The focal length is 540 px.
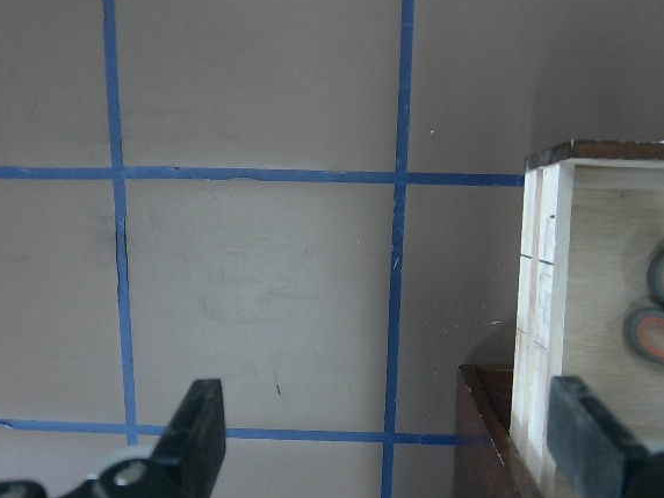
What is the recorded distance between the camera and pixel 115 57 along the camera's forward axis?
0.450 meters

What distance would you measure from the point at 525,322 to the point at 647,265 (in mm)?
89

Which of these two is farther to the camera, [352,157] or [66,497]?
[352,157]

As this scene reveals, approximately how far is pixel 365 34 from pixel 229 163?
15.3cm

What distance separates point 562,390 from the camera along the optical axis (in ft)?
0.429

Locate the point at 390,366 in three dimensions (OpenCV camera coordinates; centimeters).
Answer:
(5.3, 10.5, 48.6)

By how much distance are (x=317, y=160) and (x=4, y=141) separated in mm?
267

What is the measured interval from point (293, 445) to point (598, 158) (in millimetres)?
366

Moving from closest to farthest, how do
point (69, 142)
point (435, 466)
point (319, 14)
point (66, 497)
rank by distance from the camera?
point (66, 497)
point (319, 14)
point (69, 142)
point (435, 466)

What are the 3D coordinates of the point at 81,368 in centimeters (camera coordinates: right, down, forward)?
(-22.8, 10.9, 50.1)

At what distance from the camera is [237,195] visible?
0.465 m

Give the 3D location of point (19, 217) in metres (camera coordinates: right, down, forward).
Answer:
(-0.272, -0.027, 0.478)

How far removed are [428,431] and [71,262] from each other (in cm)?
35.4

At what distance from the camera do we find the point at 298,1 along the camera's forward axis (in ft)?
1.428

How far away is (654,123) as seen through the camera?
1.437 feet

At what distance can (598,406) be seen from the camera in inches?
4.72

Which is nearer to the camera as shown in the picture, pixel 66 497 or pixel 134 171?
pixel 66 497

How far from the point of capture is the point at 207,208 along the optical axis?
0.469 m

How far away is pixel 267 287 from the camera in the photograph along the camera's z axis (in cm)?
47.9

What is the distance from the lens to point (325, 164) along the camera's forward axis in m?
0.457

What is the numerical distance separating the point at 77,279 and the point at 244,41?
0.829 ft

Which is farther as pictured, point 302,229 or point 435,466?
point 435,466

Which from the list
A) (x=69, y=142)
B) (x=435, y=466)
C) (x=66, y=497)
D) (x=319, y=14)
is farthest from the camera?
(x=435, y=466)
